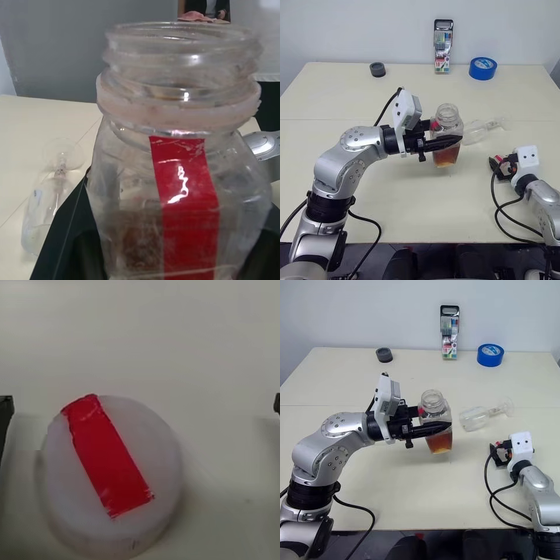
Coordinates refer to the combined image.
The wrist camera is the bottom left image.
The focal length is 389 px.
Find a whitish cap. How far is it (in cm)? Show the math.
Location: (111, 475)
Endpoints: (94, 557), (126, 398)
Apparent size = sqrt((126 - 94)^2 + (557 - 398)^2) = 162 px
Real size ≈ 3.8 cm
Distance = focal length * real size / apparent size = 389 * 3.8 / 162 = 9.1 cm
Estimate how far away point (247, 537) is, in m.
0.089
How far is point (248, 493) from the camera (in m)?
0.095
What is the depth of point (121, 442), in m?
0.088
